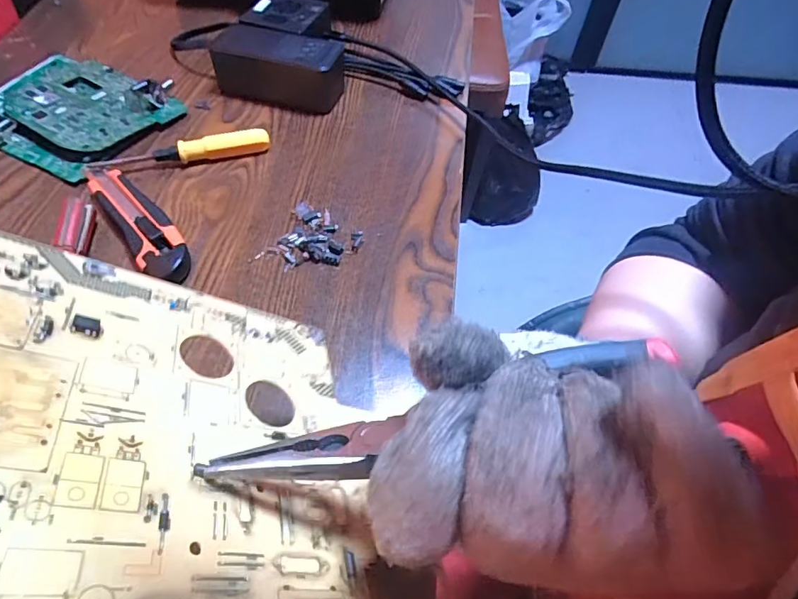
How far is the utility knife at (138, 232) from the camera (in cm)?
40.8
